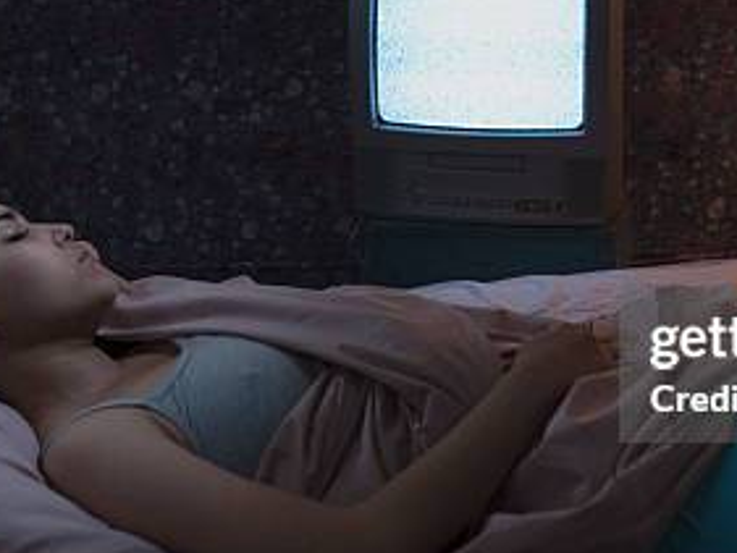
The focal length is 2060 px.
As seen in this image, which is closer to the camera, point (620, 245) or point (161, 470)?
point (161, 470)

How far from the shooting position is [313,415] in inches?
80.0

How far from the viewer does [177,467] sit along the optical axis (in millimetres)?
1857

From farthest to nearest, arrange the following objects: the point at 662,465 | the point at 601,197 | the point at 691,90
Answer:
1. the point at 691,90
2. the point at 601,197
3. the point at 662,465

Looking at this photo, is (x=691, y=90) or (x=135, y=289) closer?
(x=135, y=289)

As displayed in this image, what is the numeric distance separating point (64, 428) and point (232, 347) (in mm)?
211

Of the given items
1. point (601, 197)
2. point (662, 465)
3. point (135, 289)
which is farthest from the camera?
point (601, 197)

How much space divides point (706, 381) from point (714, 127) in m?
2.35

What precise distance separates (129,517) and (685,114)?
2.55 meters

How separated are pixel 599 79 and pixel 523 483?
164cm

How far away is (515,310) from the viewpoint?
2573mm

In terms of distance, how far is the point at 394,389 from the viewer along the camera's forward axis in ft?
6.78

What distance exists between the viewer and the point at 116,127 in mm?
4458

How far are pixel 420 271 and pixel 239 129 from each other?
0.81 m

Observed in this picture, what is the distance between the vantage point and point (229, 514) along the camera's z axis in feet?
5.99

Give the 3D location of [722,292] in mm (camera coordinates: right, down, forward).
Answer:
(403, 18, 2333)

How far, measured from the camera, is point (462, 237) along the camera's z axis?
3.72m

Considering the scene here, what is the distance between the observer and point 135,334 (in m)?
2.23

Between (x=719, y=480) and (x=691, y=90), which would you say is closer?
(x=719, y=480)

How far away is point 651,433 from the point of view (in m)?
1.90

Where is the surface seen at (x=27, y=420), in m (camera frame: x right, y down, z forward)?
(-0.35, 0.15, 2.16)

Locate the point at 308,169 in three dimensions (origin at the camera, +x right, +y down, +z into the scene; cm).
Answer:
(-13, -23, 441)

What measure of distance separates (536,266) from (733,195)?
0.74 meters
